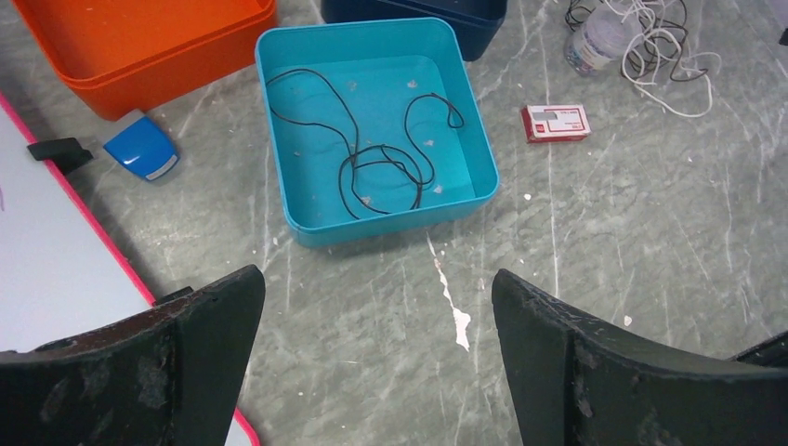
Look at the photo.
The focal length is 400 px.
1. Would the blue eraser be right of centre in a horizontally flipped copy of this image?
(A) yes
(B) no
(A) yes
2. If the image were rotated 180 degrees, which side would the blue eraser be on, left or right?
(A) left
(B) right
(B) right
